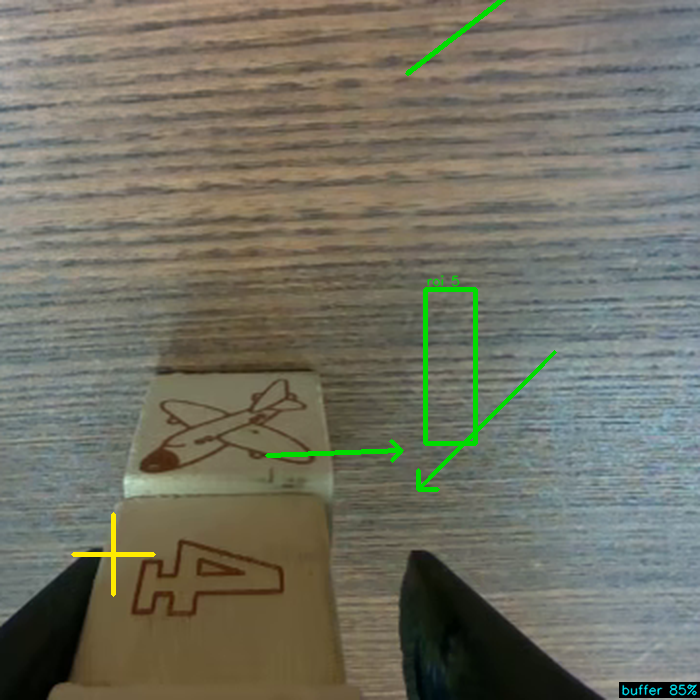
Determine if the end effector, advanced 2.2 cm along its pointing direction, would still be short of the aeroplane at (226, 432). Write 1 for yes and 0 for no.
0
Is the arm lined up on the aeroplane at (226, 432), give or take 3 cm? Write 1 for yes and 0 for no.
1
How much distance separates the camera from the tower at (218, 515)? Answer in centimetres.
~8.5 cm
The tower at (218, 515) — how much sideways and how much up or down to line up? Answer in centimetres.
Left by 0.5 cm / up by 1.5 cm
